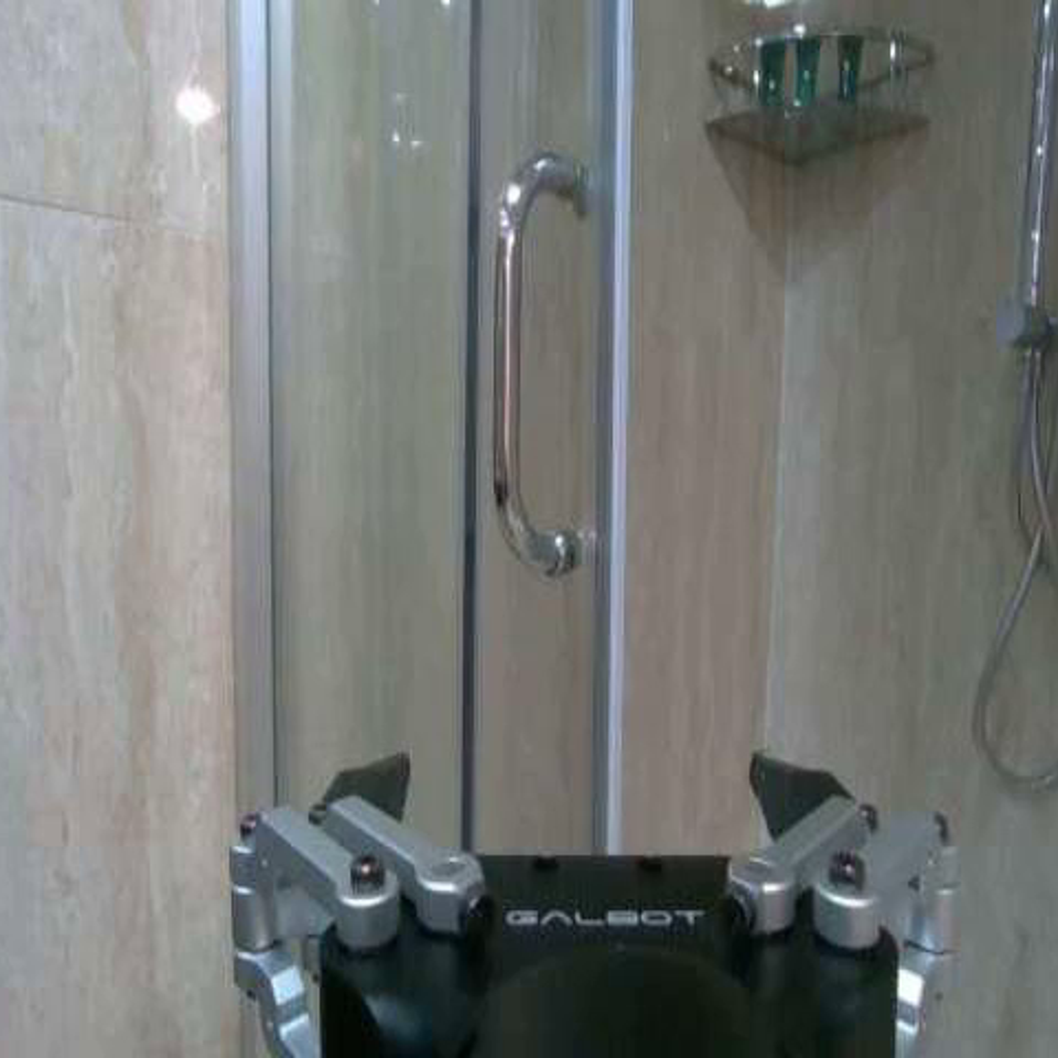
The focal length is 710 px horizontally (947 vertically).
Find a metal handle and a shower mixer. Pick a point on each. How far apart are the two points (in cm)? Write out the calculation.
Metal handle: pixel (554, 552), depth ≈ 37.7 cm
Shower mixer: pixel (384, 942), depth ≈ 12.7 cm
Offset across the image ≈ 5.9 cm
Depth offset = 37.7 - 12.7 = 25.0 cm
Straight-line distance = √(offset across the image² + depth offset²) = √(5.9² + 25.0²) = 25.7 cm
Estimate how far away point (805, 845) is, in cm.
14.4
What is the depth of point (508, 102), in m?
0.376
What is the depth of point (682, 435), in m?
1.063
